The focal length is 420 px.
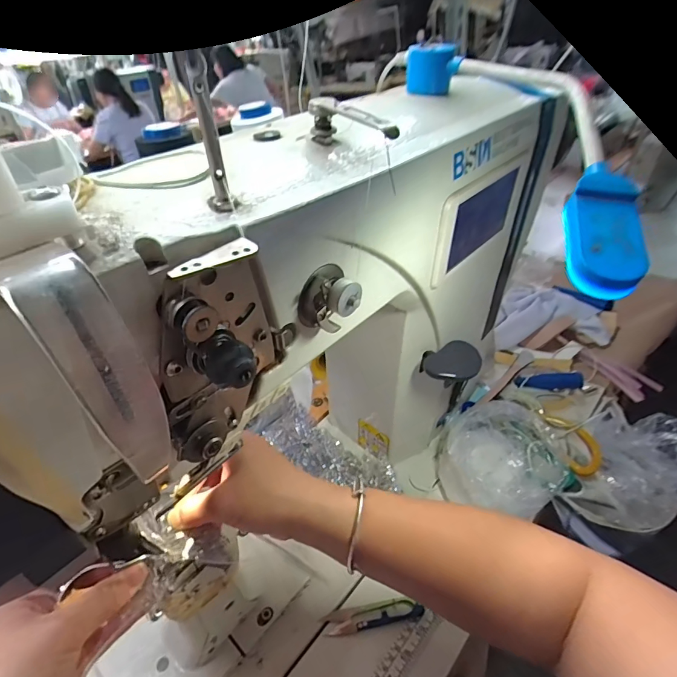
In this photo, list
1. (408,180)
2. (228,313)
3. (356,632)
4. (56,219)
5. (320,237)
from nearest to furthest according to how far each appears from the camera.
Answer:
(56,219) → (228,313) → (320,237) → (408,180) → (356,632)

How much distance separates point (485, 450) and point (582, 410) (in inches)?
7.88

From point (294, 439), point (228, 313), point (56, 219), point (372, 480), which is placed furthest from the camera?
point (294, 439)

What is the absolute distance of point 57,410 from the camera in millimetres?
164

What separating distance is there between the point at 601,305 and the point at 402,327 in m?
0.50

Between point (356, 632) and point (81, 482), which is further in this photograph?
point (356, 632)

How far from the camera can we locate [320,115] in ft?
0.82

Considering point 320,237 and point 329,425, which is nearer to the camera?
point 320,237

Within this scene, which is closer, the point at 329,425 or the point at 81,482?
the point at 81,482

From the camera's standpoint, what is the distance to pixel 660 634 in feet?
0.75

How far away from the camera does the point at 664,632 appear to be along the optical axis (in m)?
0.23

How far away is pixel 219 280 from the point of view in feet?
0.63

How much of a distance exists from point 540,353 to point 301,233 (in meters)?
0.59

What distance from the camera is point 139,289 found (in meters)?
0.17

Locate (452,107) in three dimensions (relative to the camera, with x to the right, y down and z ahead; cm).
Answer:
(8.9, -18.1, 32.8)

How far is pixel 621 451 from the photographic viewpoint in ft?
1.77

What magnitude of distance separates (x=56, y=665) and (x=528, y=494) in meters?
0.42

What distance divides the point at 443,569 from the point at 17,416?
0.843 ft

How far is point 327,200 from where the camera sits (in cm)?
22.2

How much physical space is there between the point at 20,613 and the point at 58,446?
15.5 centimetres

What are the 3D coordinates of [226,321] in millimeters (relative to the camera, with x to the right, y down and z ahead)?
(-55, -8, 207)

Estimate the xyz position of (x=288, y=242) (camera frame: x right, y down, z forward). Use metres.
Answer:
(-0.026, -0.049, 0.217)

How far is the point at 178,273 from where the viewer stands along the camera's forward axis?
0.554 ft
